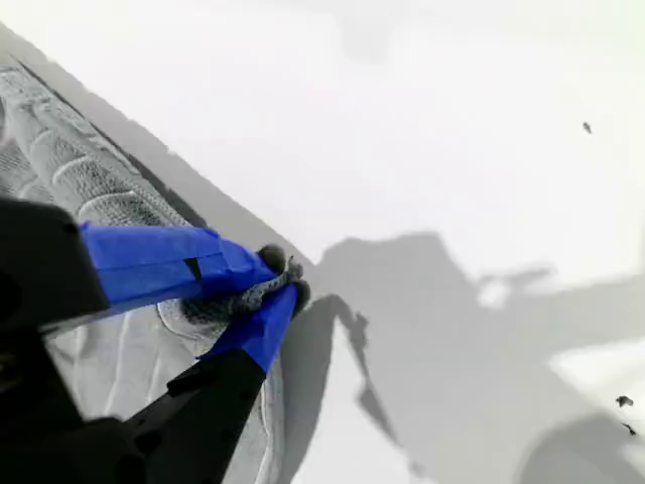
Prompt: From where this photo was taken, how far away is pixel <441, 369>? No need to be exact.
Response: About 16 centimeters from the camera.

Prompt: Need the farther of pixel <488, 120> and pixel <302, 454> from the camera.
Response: Pixel <302, 454> lies farther out.

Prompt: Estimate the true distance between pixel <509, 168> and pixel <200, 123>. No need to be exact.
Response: About 12 centimeters.

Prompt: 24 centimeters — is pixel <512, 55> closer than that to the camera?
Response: yes

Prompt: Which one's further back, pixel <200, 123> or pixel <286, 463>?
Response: Pixel <286, 463> is further.

